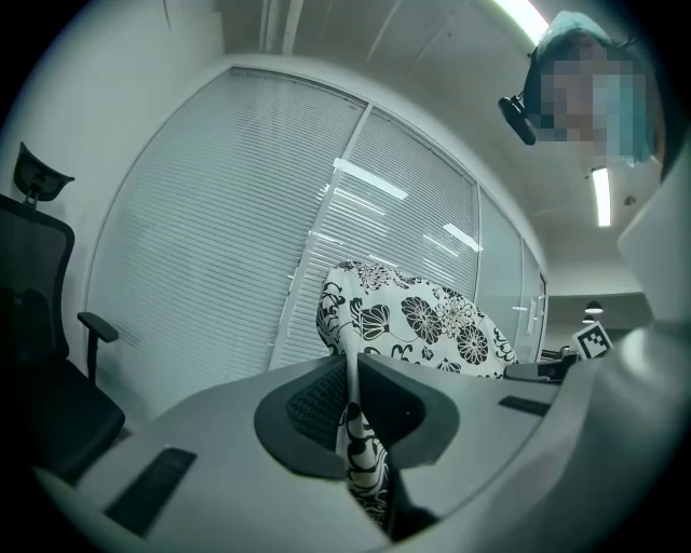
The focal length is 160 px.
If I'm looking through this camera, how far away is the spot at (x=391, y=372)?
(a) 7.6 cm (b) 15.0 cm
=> a
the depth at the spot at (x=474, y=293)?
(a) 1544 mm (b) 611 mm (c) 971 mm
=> b
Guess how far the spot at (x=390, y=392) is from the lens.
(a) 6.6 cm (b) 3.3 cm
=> a
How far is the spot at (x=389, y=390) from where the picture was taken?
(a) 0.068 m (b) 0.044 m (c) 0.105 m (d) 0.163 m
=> a
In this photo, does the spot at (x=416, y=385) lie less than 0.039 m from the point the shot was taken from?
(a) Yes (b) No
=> b
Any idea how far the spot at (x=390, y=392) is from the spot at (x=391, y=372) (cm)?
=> 1.1 cm.
